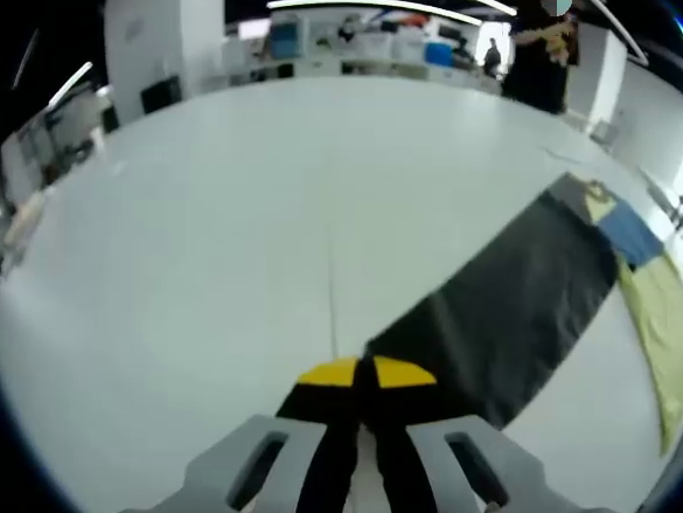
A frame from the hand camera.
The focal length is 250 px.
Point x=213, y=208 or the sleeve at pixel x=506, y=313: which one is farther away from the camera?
point x=213, y=208
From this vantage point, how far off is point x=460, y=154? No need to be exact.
28cm
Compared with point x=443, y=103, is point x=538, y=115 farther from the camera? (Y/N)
Y
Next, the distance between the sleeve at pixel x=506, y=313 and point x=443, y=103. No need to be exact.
54cm
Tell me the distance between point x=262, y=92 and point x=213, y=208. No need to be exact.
53cm
